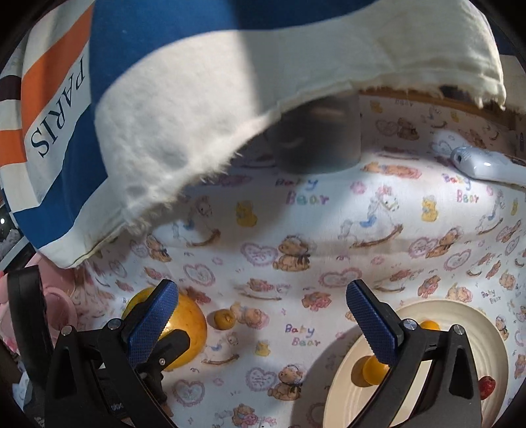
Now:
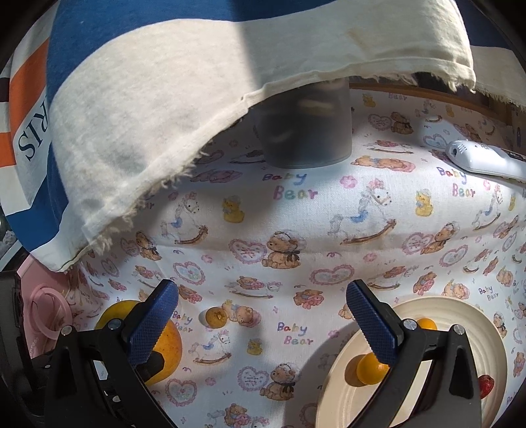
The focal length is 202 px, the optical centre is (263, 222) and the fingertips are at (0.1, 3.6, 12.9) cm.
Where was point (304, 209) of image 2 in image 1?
[315, 214]
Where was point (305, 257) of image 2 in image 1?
[315, 261]
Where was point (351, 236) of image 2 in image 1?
[360, 240]
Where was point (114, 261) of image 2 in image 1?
[122, 262]
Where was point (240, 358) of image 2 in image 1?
[248, 359]
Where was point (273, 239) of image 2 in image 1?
[285, 242]
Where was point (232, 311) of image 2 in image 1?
[240, 313]
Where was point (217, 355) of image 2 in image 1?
[225, 356]
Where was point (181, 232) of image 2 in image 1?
[193, 235]
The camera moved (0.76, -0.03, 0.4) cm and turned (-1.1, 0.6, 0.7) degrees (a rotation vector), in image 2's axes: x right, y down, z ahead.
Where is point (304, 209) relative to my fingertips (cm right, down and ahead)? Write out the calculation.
Same point in image 1: (315, 214)
Lens distortion: too large to triangulate
Depth by eye ≈ 12.4 cm
Right of the camera = (x − centre x) × depth / focal length = (304 − 263) × 12.4 / 202 = 2.5 cm
Down from the camera = (y − centre y) × depth / focal length = (209 − 222) × 12.4 / 202 = -0.8 cm
Offset = (right, down, depth) − fingertips = (2.5, -0.8, 12.4) − (0.1, 3.6, 12.9) = (2.4, -4.4, -0.5) cm
Between the fingers? no
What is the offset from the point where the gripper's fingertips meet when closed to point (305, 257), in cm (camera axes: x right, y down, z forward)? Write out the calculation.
Same point in image 1: (315, 261)
Lens distortion: small
Corrected for the turn = (315, 261) rotated by (1.1, -0.6, -0.7) degrees = (313, 256)
Parallax in x = 313 − 305 = 8 px, too small to triangulate
Depth by eye ≈ 14.5 cm
Right of the camera = (x − centre x) × depth / focal length = (305 − 263) × 14.5 / 202 = 3.0 cm
Down from the camera = (y − centre y) × depth / focal length = (257 − 222) × 14.5 / 202 = 2.5 cm
Offset = (right, down, depth) − fingertips = (3.0, 2.5, 14.5) − (0.1, 3.6, 12.9) = (2.9, -1.1, 1.6) cm
Between the fingers? no
